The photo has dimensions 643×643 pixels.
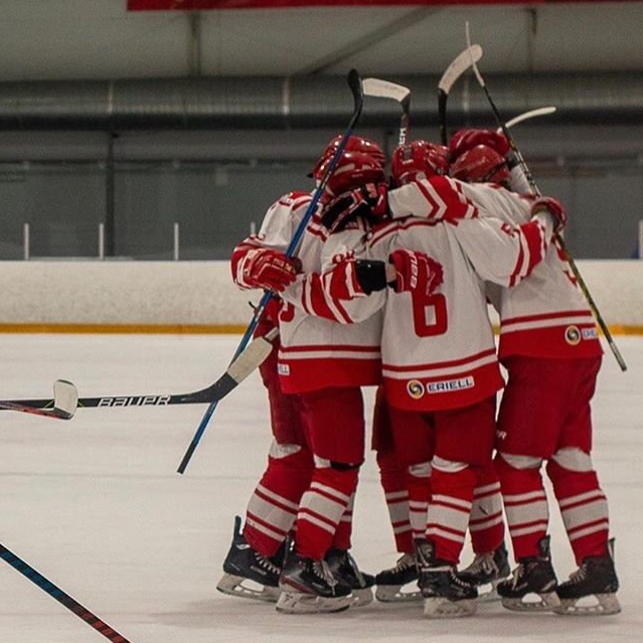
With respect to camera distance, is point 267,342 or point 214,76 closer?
point 267,342

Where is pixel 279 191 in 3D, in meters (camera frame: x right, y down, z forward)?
(-0.47, -1.45, 37.28)

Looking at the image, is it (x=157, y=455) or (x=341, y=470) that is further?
(x=157, y=455)

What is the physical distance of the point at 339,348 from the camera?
765cm

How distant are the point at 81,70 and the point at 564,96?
20.4 feet

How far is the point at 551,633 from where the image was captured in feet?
23.3

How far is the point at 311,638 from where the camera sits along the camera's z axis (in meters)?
7.02

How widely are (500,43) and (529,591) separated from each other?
96.3 feet

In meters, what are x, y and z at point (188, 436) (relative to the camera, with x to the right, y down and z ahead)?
(-0.56, 0.48, 13.99)

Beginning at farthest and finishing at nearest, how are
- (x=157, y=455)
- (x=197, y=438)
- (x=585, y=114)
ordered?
(x=585, y=114), (x=157, y=455), (x=197, y=438)

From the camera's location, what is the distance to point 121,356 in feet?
71.7

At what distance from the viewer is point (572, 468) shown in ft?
25.1

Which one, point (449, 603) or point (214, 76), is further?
point (214, 76)

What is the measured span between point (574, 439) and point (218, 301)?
1909cm

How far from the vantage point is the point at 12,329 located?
27.0 meters

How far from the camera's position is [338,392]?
25.2 feet

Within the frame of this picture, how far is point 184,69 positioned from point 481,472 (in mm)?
30401

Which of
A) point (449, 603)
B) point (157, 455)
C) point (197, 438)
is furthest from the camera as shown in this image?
point (157, 455)

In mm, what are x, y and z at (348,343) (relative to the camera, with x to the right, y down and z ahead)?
(62, 51, 7676)

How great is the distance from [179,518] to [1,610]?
2.57m

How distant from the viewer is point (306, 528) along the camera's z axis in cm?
759

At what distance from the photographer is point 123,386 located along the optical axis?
1774 centimetres

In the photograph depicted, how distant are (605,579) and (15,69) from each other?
31318mm
